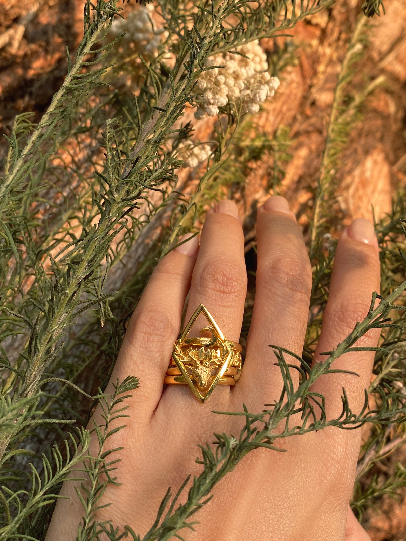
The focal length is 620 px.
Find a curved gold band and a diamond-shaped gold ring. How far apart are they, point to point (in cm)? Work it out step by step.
Curved gold band: pixel (183, 382), depth ≈ 19.1 cm
Diamond-shaped gold ring: pixel (204, 358), depth ≈ 18.8 cm
Difference across the image ≈ 1.0 cm
Depth difference = 19.1 - 18.8 = 0.3 cm
Distance = √(difference across the image² + depth difference²) = √(1.0² + 0.3²) = 1.0 cm
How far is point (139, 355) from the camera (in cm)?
19.5
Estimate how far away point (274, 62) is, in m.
0.247
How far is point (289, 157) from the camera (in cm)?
26.2
